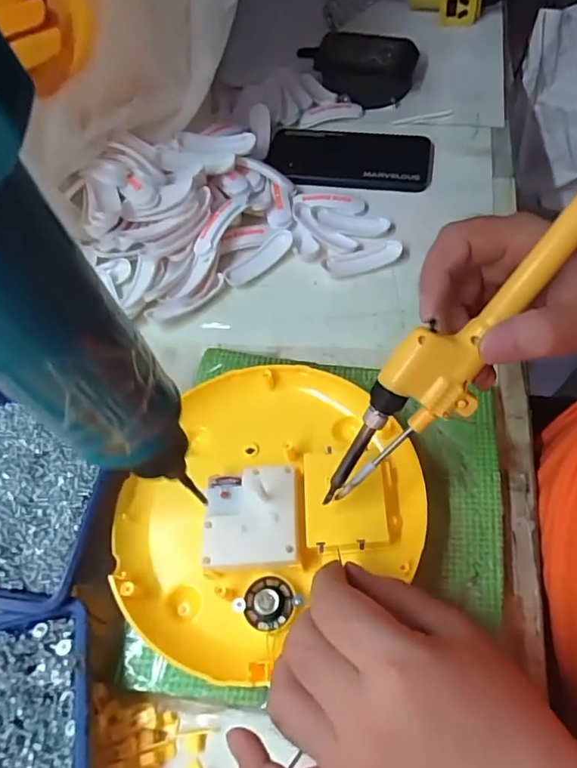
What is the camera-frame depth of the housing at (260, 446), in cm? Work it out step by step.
Edges: (267, 366), (267, 686)
Physical size across the line of sight ≈ 19.5 cm
Size in the image = 686 - 366 = 320 px
Focal length ≈ 520 px
Distance = focal length × physical size / size in the image = 520 × 19.5 / 320 = 31.7 cm
